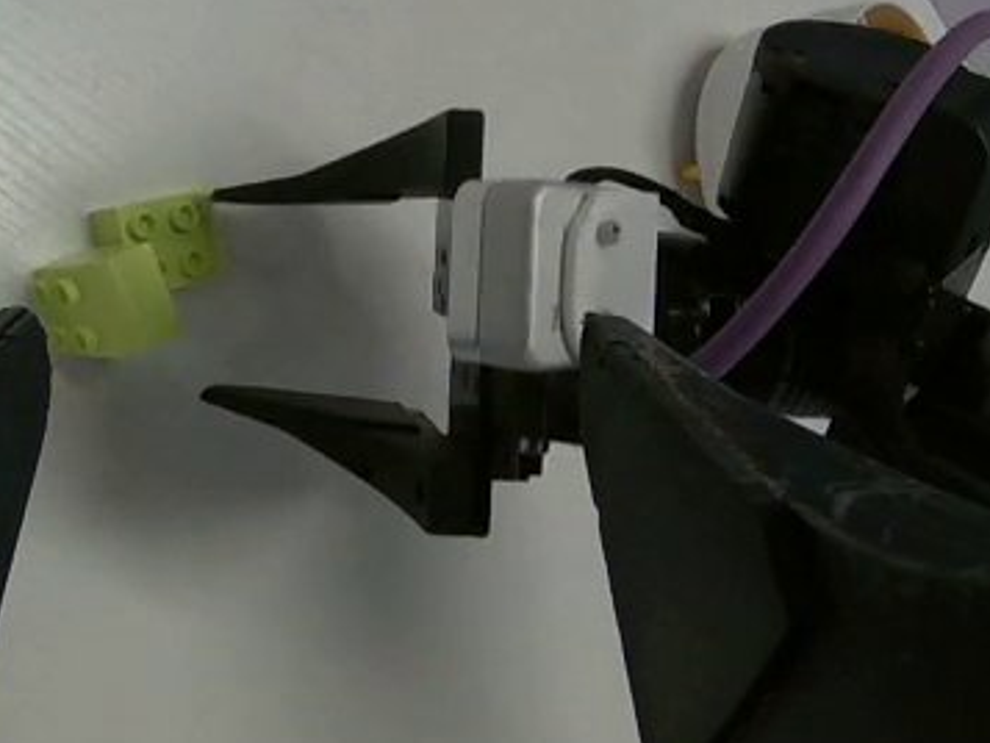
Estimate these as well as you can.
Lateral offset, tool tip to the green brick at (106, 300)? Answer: 7.0 centimeters to the left
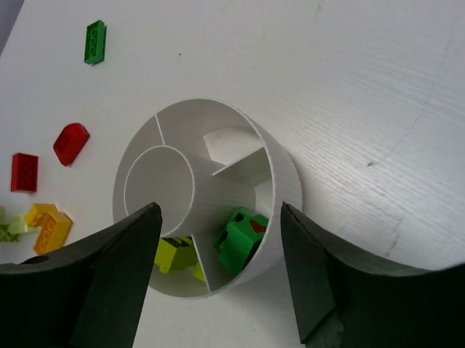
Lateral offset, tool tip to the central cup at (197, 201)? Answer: 1.5 centimeters to the left
